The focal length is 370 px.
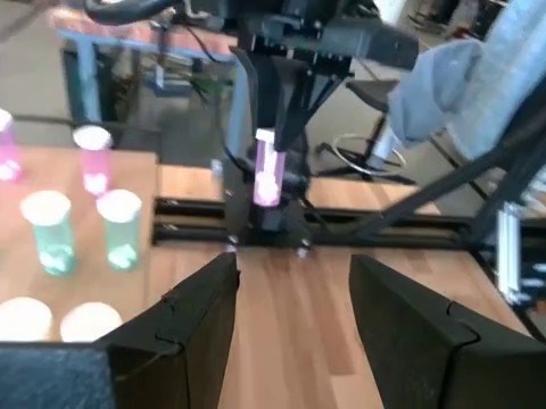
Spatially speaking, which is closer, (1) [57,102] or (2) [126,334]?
(2) [126,334]

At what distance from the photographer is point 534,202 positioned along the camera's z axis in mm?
2655

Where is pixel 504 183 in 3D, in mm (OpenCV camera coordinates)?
(350, -32, 559)

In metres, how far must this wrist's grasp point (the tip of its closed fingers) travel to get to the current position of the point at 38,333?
0.153

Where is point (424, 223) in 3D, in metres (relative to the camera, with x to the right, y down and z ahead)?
(0.268, 0.033, 0.653)

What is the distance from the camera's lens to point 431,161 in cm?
260.7

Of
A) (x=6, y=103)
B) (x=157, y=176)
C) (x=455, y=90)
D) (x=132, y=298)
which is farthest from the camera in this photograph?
(x=6, y=103)

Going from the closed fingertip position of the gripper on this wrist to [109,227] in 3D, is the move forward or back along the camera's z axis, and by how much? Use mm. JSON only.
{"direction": "forward", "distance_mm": 153}

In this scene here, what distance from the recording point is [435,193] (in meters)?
0.540

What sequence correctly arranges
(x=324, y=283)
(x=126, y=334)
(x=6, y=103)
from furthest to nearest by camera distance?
(x=6, y=103) → (x=324, y=283) → (x=126, y=334)

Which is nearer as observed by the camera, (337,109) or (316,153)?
(316,153)

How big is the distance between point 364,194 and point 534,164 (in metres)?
0.274

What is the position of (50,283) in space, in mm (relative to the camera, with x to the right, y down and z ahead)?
(-164, 58, 267)

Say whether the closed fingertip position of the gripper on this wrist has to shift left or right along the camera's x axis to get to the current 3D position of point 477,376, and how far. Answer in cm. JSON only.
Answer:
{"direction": "right", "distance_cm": 2.2}

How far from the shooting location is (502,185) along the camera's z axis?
56.3 cm

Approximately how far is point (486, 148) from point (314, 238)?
9.327 feet

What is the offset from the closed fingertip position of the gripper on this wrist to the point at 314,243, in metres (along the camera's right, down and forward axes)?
(0.056, 0.041, 0.464)

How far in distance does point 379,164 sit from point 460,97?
0.550 metres

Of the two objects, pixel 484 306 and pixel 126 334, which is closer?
pixel 126 334

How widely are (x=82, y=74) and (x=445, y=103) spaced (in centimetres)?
165.3

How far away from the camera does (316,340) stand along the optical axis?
1.465 ft

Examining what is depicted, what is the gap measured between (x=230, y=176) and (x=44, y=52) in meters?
3.134

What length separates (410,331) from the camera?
2.86 inches

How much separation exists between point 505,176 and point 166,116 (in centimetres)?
218.7

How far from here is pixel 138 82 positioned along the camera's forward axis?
2.575 meters

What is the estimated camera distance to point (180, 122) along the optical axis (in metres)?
2.372

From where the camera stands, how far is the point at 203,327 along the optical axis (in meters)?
0.065
